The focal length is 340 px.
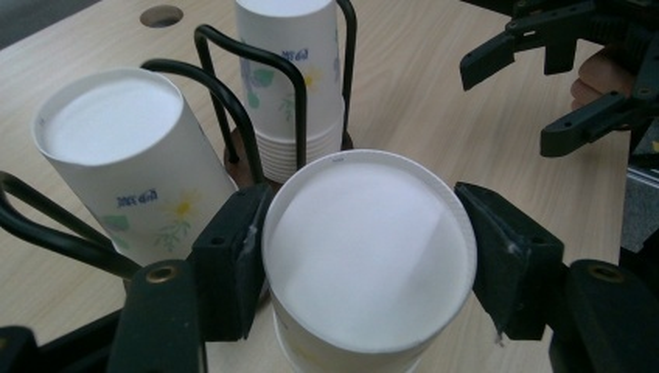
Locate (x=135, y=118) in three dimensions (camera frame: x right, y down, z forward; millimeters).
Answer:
(-73, -26, 127)

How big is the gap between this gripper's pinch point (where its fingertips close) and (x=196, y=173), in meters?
0.077

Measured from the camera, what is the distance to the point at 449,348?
0.213 meters

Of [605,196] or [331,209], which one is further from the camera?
[605,196]

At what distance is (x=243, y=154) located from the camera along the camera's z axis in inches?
10.83

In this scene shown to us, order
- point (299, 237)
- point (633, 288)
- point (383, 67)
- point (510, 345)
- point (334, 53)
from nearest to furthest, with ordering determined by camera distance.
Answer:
point (633, 288) → point (299, 237) → point (334, 53) → point (510, 345) → point (383, 67)

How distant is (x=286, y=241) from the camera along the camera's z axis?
0.077 m

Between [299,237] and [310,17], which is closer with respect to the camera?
[299,237]

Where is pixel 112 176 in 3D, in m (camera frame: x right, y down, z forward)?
(-0.077, -0.004, 0.119)

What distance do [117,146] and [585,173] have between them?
1.162ft

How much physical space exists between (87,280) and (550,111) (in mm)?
431

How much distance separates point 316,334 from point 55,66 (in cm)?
42.3

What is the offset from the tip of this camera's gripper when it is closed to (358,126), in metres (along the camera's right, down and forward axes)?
(0.017, -0.064, 0.203)

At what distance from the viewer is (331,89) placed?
8.16 inches

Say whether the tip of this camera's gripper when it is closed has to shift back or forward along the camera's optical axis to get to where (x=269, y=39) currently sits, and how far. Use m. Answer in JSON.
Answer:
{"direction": "forward", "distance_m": 0.055}

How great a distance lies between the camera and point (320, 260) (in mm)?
73

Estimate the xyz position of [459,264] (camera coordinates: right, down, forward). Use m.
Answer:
(0.028, 0.017, 0.072)

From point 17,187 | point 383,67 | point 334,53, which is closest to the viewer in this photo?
point 17,187

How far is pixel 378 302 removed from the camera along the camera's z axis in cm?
6.9

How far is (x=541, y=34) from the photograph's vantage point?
219 millimetres

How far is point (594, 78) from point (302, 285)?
253 mm

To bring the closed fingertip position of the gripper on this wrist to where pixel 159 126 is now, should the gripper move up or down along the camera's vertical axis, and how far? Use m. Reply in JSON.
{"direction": "up", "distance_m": 0.030}

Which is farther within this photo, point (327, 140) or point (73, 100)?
point (327, 140)

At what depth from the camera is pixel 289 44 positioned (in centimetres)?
17.0

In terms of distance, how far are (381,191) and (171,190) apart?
3.79 inches

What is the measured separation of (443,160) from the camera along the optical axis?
29.9 cm

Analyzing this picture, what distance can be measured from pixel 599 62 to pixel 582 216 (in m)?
0.123
